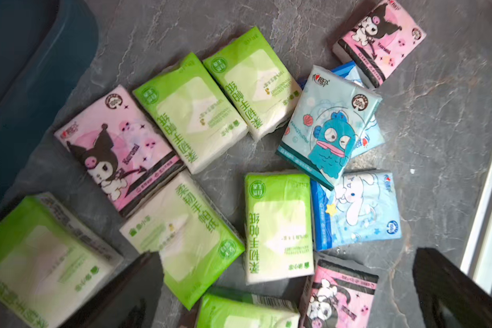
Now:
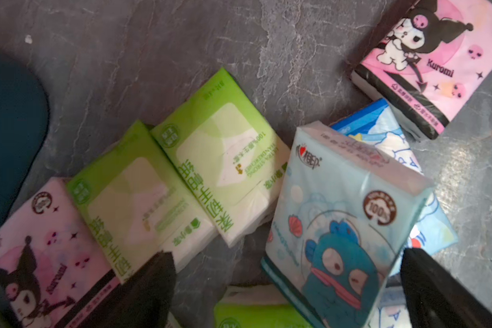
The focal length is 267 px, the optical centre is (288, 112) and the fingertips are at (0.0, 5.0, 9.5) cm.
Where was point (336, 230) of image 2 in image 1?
[335, 117]
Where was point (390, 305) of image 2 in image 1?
[348, 175]
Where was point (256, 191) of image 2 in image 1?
[278, 105]
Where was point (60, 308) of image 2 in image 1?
[134, 174]
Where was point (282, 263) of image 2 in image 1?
[296, 144]
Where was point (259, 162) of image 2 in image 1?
[280, 88]
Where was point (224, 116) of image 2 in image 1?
[258, 57]
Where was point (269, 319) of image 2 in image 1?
[282, 180]
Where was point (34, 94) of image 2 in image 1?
[90, 21]
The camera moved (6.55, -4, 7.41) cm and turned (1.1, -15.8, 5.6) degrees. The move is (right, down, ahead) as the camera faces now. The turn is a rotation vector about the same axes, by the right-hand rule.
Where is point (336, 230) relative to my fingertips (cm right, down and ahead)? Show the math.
Match in image 1: (335, 117)
Lens distortion: small
With the camera's turn undone = (335, 117) rotated by (-1.1, 15.8, -5.6) degrees = (417, 114)
Parallax in y = 114 − 230 = -116 px
Pixels from centre = 114 − 112 = 2 px
Depth = (focal length × move down − pixels from centre × move ahead) ÷ parallax = (267 × (-4) − 2 × 7.41) ÷ (-116) = (-1068 − 14.82) ÷ (-116) = -1082.82 ÷ (-116) = 9.3 cm
Right of the camera ≈ 1.7 cm
Down from the camera ≈ 3.9 cm
From the fingertips = (right, down, depth) − fingertips = (1.7, 3.9, 9.3) − (0.0, 5.0, 9.5) = (1.7, -1.1, -0.2) cm
Would the fingertips close on that exact spot? maybe
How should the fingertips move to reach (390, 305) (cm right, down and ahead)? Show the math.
Match in image 1: (348, 175)
Lens distortion: small
With the camera's turn undone = (348, 175) rotated by (-1.1, 15.8, -5.6) degrees = (440, 177)
Parallax in y = 177 − 305 = -128 px
Pixels from centre = 177 − 112 = 65 px
Depth = (focal length × move down − pixels from centre × move ahead) ÷ parallax = (267 × (-4) − 65 × 7.41) ÷ (-128) = (-1068 − 481.65) ÷ (-128) = -1549.65 ÷ (-128) = 12.1 cm
Right of the camera ≈ 4.6 cm
Down from the camera ≈ 8.2 cm
From the fingertips = (right, down, depth) − fingertips = (4.6, 8.2, 12.1) − (0.0, 5.0, 9.5) = (4.6, 3.2, 2.6) cm
Would the fingertips close on that exact spot? no
